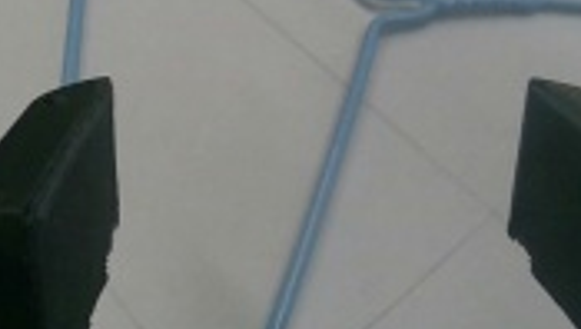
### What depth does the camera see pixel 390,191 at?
20.6 cm

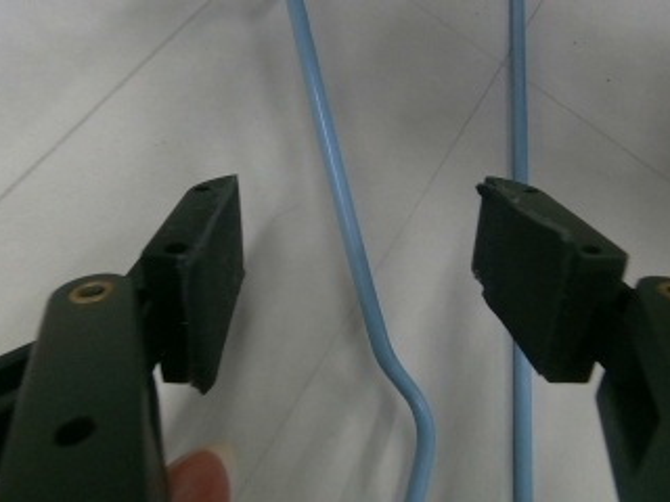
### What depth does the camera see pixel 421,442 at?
12.0 cm

